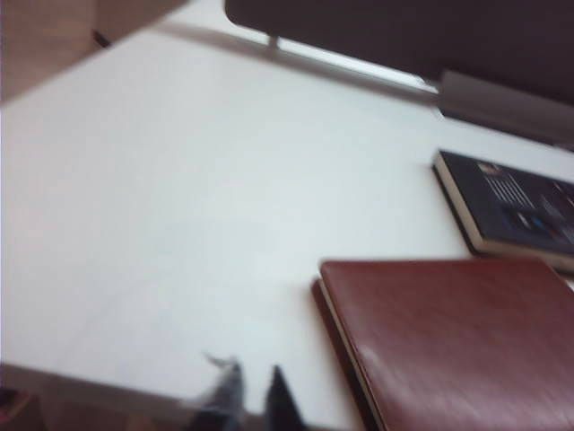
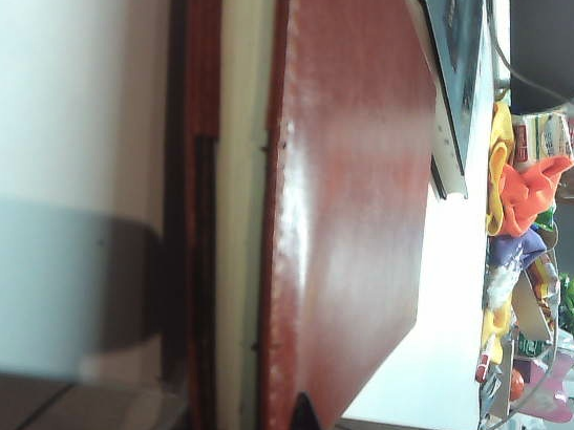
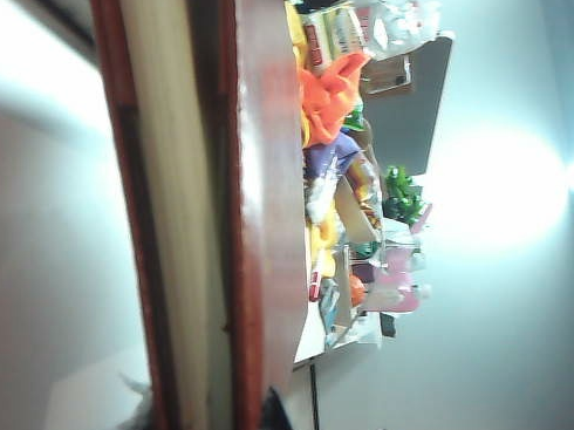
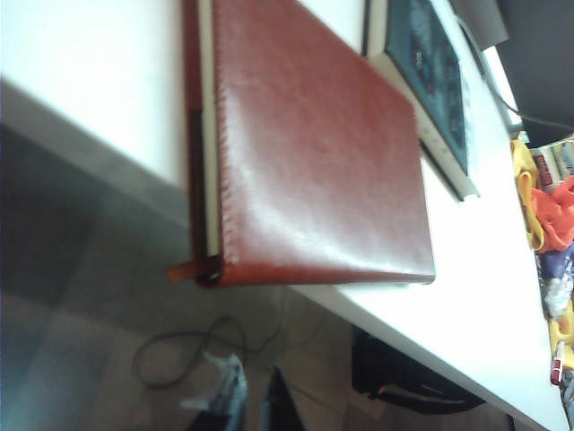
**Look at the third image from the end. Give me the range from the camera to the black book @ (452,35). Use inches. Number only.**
11.5

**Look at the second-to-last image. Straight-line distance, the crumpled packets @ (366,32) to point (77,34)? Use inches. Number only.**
31.9

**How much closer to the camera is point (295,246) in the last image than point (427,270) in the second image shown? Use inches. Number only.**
8.7

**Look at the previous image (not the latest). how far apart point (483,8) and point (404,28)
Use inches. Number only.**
167.7

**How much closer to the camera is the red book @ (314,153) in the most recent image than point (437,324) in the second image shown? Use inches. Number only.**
9.8

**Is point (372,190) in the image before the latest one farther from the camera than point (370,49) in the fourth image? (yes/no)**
Yes.

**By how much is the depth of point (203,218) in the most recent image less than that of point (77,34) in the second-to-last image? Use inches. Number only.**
4.0

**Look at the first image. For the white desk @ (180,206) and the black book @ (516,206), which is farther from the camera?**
black book

